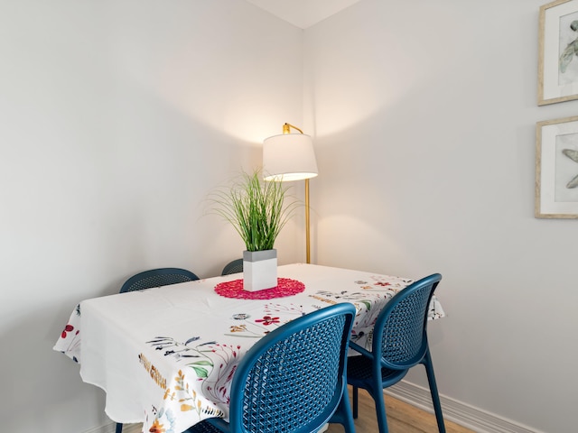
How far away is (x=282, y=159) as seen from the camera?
2033 millimetres

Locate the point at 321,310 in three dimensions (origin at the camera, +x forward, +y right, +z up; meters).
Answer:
(0.92, 0.09, -0.25)

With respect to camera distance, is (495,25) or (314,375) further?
(495,25)

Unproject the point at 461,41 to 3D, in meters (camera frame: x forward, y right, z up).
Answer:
(1.82, 0.90, 0.92)

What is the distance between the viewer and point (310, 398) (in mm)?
1007

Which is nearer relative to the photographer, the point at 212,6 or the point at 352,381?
the point at 352,381

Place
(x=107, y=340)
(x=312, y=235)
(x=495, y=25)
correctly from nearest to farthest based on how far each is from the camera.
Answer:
(x=107, y=340) → (x=495, y=25) → (x=312, y=235)

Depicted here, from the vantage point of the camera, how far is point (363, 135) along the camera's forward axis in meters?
2.28

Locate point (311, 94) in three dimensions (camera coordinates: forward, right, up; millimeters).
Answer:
(2635, 168, 932)

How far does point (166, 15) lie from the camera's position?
6.27ft

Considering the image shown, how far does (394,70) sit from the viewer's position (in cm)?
212

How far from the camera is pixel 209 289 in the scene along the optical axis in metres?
1.57

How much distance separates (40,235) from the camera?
5.01ft

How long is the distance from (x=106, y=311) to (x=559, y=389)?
1949 mm

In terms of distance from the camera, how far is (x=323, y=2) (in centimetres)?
232

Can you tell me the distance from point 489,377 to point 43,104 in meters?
2.50

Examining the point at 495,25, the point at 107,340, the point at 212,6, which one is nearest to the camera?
the point at 107,340

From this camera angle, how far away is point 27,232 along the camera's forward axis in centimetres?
150

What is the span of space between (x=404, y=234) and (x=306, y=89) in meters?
1.35

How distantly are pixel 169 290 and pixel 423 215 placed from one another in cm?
143

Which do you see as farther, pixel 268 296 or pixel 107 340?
pixel 268 296

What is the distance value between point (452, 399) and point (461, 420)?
0.11m

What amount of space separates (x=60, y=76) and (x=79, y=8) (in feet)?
1.14
